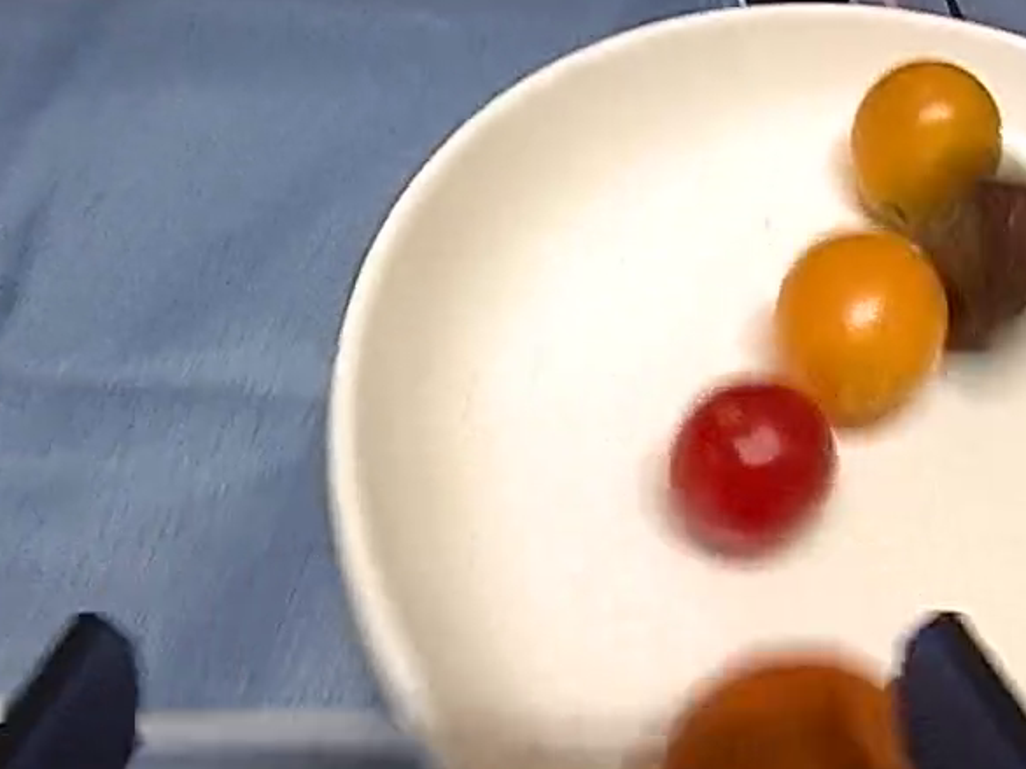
the red cherry tomato at [755, 454]_width = 29 millimeters
the red cherry tomato at [755, 454] camera range = 172 millimeters
